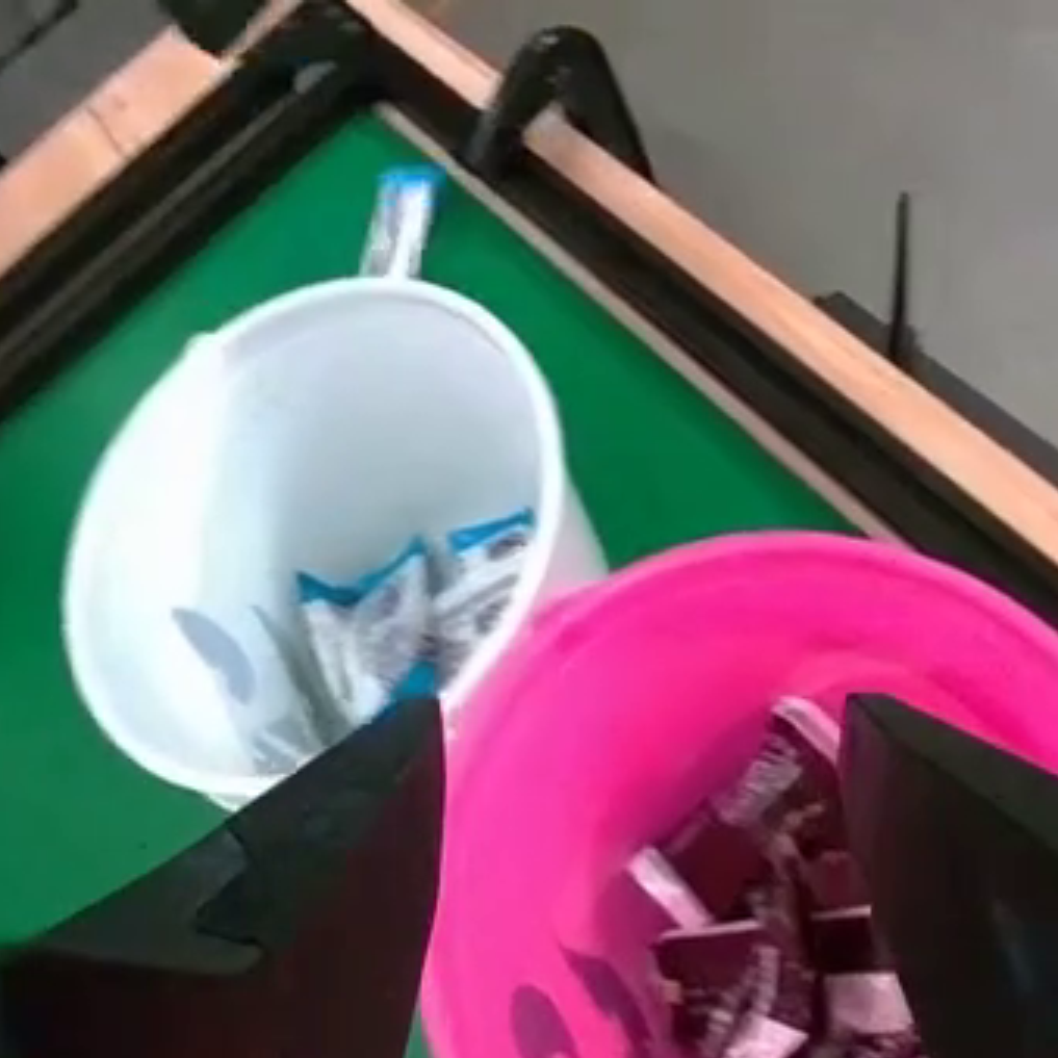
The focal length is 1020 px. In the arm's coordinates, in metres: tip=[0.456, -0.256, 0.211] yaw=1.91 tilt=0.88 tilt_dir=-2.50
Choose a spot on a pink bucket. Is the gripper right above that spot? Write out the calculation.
Pink bucket: at (625, 703)
Spot straight below the gripper: (841, 937)
Gap right in the picture: about -0.042 m
Gap up in the picture: about 0.052 m
Picture right, in the arm's axes = (cos(yaw), sin(yaw)) = (cos(1.91), sin(1.91)) = (-0.333, 0.943)
Picture up, in the arm's axes = (-sin(yaw), cos(yaw)) = (-0.943, -0.333)
Move = gap right * picture right + gap up * picture up = -0.042 * (-0.333, 0.943) + 0.052 * (-0.943, -0.333) = (-0.035, -0.057) m
Target = tip + move = (0.456, -0.256) + (-0.035, -0.057) = (0.421, -0.313) m
Length of the move = sqrt((-0.035)^2 + (-0.057)^2) = 0.067 m
Lined up (within 0.02 m)? 0.067 >= 0.02, so no
